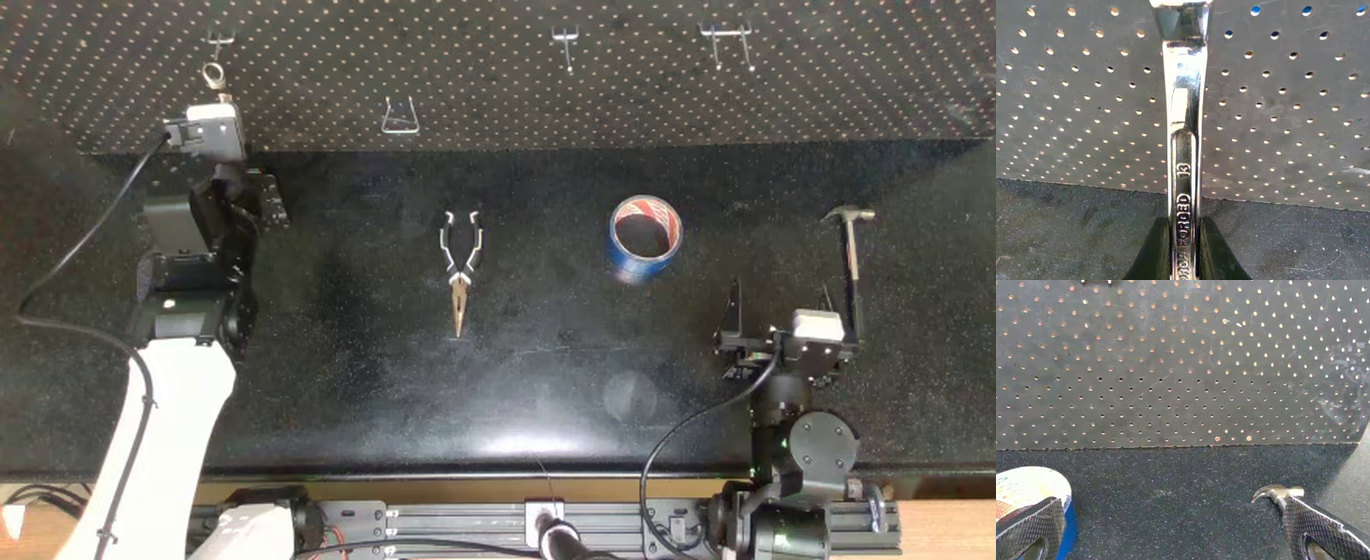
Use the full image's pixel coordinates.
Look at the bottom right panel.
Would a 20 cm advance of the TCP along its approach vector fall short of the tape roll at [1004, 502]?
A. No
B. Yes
A. No
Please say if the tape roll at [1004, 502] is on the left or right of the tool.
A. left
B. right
A. left
